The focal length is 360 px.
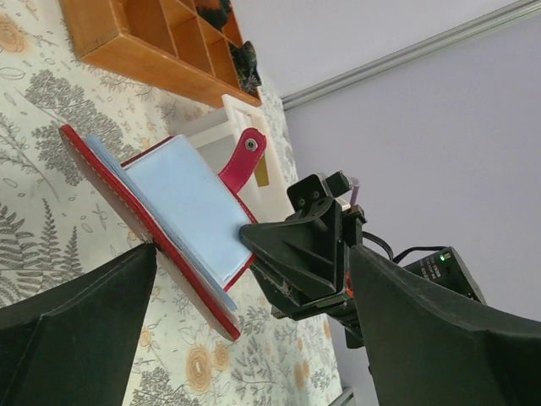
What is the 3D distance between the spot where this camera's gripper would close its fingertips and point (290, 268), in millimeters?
106

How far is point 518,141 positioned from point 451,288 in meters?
0.64

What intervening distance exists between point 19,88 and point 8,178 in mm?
69

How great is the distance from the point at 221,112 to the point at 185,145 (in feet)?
0.51

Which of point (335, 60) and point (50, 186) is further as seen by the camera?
point (335, 60)

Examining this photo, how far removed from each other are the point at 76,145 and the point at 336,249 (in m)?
0.21

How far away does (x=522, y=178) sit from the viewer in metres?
0.75

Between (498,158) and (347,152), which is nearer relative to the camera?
(498,158)

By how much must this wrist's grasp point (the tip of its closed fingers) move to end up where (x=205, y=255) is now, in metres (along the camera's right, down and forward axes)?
(-0.031, 0.011, 0.065)

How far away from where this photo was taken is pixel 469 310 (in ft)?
0.27

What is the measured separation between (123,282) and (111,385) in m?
0.03

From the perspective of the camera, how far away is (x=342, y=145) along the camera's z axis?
922 millimetres

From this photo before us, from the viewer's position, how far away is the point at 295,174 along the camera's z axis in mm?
881

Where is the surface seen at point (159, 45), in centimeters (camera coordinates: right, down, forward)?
(-11.4, -16.2, 36.9)

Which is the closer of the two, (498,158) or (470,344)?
(470,344)

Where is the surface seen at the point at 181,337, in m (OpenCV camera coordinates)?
(-0.081, 0.122, 0.323)

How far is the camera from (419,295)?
0.09 m

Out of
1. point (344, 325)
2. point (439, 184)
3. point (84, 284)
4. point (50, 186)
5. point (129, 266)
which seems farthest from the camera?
point (439, 184)

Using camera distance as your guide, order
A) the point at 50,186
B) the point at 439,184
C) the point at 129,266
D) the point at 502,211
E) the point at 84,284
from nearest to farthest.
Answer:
1. the point at 84,284
2. the point at 129,266
3. the point at 50,186
4. the point at 502,211
5. the point at 439,184

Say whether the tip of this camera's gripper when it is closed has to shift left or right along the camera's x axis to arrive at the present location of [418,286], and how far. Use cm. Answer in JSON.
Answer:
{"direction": "right", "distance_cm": 4.7}

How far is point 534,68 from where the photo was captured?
791 millimetres

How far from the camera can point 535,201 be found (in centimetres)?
73.5

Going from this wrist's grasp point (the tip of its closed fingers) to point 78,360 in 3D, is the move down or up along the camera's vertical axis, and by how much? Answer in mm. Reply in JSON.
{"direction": "down", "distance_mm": 17}

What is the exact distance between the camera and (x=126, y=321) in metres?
0.11

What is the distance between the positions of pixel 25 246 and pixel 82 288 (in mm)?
156

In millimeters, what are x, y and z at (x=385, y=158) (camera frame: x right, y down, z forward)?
(273, -105, 872)

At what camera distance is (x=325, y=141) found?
94.3 centimetres
